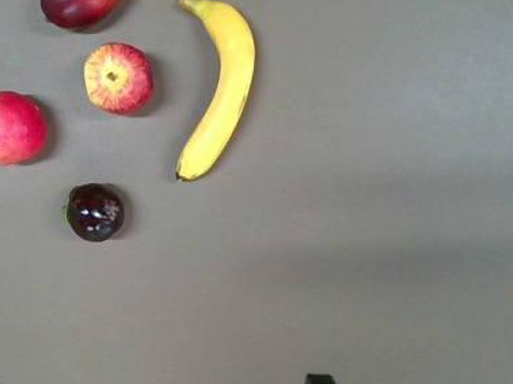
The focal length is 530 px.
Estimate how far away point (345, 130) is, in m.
0.56
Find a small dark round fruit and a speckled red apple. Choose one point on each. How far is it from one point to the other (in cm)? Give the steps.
Small dark round fruit: at (94, 209), depth ~ 53.3 cm
Speckled red apple: at (118, 82), depth ~ 50.2 cm
Offset across the image ~ 12.5 cm
Depth offset = 53.3 - 50.2 = 3.1 cm
Total distance = sqrt(offset across the image**2 + depth offset**2) = sqrt(12.5**2 + 3.1**2) = 12.9 cm
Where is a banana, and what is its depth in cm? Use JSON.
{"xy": [227, 27], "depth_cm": 52.0}
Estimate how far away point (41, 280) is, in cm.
59.8
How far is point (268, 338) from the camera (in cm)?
58.8
